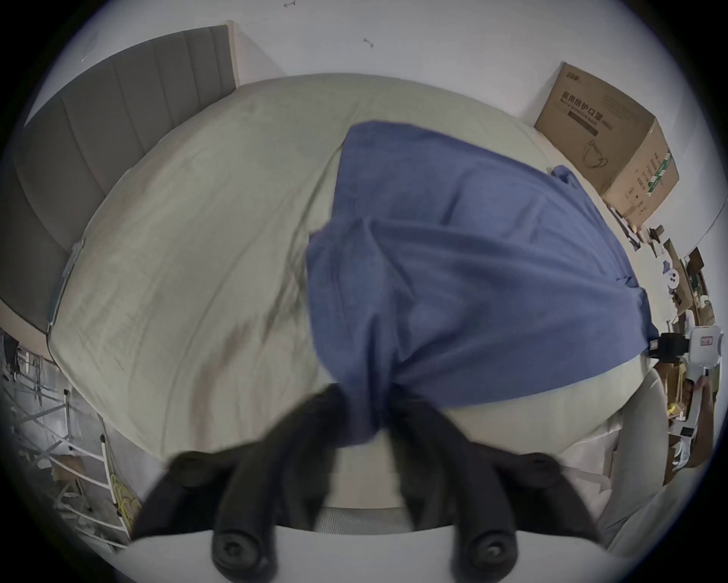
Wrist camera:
Operator: What's the depth to the spot at [487, 217]?
A: 297 millimetres
B: 195 millimetres
Robot: B
Operator: Please compute the straight-line distance between the spot at [207, 181] and the spot at [468, 130].
A: 487 millimetres
B: 338 millimetres
Robot: A
Operator: Ranking the spot at [236, 237] and the spot at [468, 130] by distance from the camera, which comes out farther?
A: the spot at [468, 130]
B: the spot at [236, 237]
Robot: A
Operator: Could you work out the distance between the spot at [236, 237] and the spot at [314, 159]?
A: 261 millimetres
B: 136 millimetres
C: 71 millimetres
Robot: B
Operator: Distance of the spot at [487, 217] relative to the spot at [508, 426]?
A: 199 millimetres
B: 364 millimetres
C: 1220 millimetres
D: 666 millimetres
Robot: A
Operator: Which sits in front relative to the camera, the spot at [508, 426] or the spot at [207, 181]?
A: the spot at [508, 426]
B: the spot at [207, 181]
Robot: A
Operator: Has the spot at [314, 159] got more than 500 millimetres of space between it and the camera?
A: No
B: Yes
Robot: A
Operator: From the camera, how far is the spot at [442, 210]?
A: 95 millimetres
B: 184 millimetres
C: 49 millimetres
D: 25 millimetres
Robot: B
